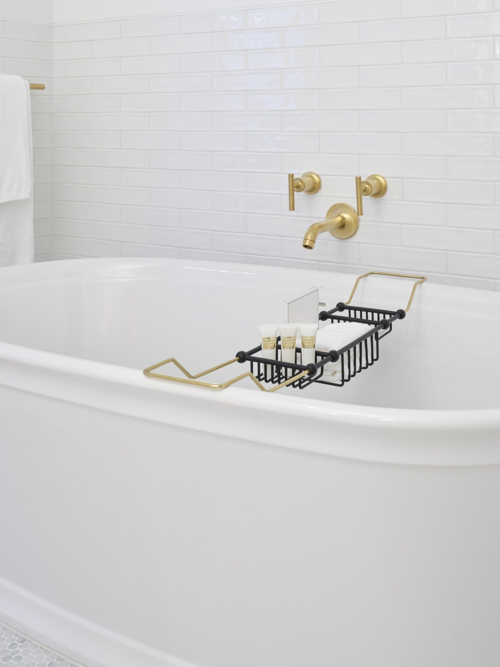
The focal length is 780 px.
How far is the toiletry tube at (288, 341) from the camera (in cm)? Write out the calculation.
Opposite edges: (288, 323), (288, 362)
Physical size ≈ 9.0 cm
Size in the image = 362 − 323 = 39 px
Depth = focal length × physical size / size in the image = 780 × 9.0 / 39 = 180.0 cm
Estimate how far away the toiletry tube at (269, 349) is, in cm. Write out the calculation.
Opposite edges: (268, 324), (268, 380)
Physical size ≈ 13.2 cm
Size in the image = 380 − 324 = 56 px
Depth = focal length × physical size / size in the image = 780 × 13.2 / 56 = 183.9 cm
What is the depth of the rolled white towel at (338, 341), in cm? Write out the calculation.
Opposite edges: (339, 322), (338, 381)
Physical size ≈ 15.0 cm
Size in the image = √((339 − 338)² + (381 − 322)²) = 59 px
Depth = focal length × physical size / size in the image = 780 × 15.0 / 59 = 198.3 cm
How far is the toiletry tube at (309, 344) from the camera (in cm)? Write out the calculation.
Opposite edges: (308, 323), (308, 364)
Physical size ≈ 9.5 cm
Size in the image = 364 − 323 = 41 px
Depth = focal length × physical size / size in the image = 780 × 9.5 / 41 = 180.7 cm
